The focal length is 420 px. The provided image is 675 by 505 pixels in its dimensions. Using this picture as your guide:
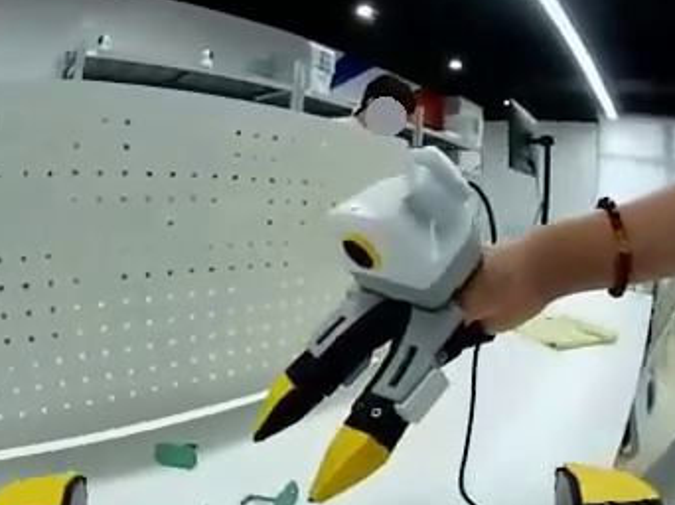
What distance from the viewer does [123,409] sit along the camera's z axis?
1.265 feet

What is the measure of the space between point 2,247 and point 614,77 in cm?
562.4

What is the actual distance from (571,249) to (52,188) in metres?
0.42

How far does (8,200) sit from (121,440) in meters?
0.28

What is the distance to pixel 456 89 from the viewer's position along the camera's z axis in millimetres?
5212

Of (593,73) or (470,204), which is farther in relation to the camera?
(593,73)

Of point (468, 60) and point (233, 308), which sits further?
point (468, 60)

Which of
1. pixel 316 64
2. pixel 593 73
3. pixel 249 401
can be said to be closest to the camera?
pixel 249 401

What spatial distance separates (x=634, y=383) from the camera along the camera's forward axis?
0.58 metres

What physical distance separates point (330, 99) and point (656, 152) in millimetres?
4674

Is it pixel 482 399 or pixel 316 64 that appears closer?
pixel 482 399

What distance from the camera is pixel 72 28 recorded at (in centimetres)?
209.7

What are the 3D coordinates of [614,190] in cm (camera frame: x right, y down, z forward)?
(389.3, -93.4, 488.1)

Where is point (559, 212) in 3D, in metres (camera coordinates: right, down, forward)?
(3.228, -0.629, 5.447)

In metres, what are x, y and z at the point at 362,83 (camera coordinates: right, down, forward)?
(0.274, -1.786, 4.164)

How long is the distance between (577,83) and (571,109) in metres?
0.84

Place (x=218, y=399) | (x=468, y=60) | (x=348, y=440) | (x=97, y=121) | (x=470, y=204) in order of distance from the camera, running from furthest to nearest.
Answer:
(x=468, y=60)
(x=218, y=399)
(x=97, y=121)
(x=470, y=204)
(x=348, y=440)

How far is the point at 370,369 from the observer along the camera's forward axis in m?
0.65

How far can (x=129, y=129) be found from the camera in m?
0.36

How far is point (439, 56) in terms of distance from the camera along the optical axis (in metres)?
4.31

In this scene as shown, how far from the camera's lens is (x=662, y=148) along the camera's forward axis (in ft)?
14.25

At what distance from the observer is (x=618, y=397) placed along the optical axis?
537 millimetres

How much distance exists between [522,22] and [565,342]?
373.2 cm
